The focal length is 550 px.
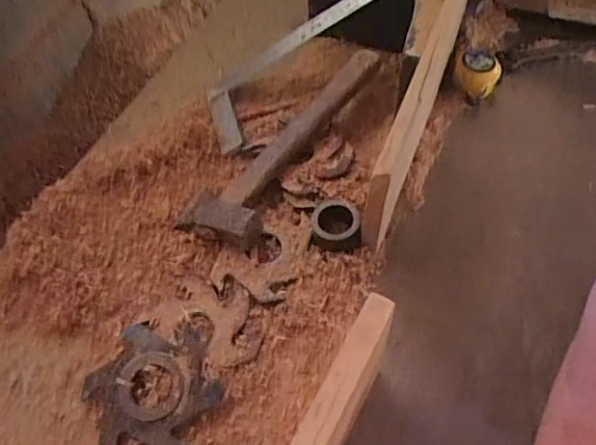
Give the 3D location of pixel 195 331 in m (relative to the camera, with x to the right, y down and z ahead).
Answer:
(-0.091, 0.097, 0.489)

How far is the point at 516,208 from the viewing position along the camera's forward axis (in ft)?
1.96

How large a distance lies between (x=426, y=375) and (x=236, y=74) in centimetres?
44.3

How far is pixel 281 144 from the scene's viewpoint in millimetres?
590

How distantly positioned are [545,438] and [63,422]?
37.1 centimetres

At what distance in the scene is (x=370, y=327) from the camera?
1.210 feet

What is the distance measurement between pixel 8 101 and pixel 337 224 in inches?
37.75

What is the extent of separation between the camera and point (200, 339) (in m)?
0.48

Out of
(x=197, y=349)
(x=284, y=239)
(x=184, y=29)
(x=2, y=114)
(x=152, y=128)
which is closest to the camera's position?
(x=197, y=349)

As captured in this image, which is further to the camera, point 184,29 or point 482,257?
point 184,29

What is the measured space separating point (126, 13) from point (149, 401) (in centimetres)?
124.2

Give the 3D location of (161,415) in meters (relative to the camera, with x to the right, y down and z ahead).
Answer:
(-0.111, 0.157, 0.446)

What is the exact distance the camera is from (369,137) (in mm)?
629

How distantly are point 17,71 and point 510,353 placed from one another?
1.16 meters

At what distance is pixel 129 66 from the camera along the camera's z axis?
140.3 centimetres

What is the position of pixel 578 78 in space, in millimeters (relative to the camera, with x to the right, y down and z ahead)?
(345, -177, 675)

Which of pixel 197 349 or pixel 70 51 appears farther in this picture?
pixel 70 51

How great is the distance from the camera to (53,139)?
4.119ft

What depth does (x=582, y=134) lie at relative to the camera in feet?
2.10

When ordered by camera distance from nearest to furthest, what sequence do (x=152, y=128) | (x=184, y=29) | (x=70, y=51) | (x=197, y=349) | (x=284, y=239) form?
(x=197, y=349), (x=284, y=239), (x=152, y=128), (x=70, y=51), (x=184, y=29)

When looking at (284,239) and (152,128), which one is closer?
(284,239)

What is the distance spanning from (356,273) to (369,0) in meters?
0.31

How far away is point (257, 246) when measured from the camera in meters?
0.54
